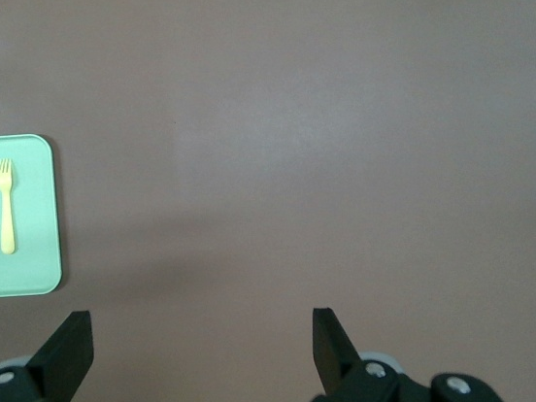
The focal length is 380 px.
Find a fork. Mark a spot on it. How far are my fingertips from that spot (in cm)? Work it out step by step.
Where the fingertips would meet: at (202, 315), depth: about 16.4 cm
Fork: at (4, 171), depth: about 62.0 cm
Forward = object depth - fingertip depth = 62.0 - 16.4 = 45.6 cm
Right of the fingertips: about -36.0 cm
Down from the fingertips: about -7.1 cm
Straight-line distance = sqrt(forward^2 + right^2 + down^2) = sqrt(45.6^2 + (-36.0)^2 + (-7.1)^2) = 58.5 cm
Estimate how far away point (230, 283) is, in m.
0.631
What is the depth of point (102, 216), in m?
0.628
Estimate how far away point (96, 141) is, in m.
0.624
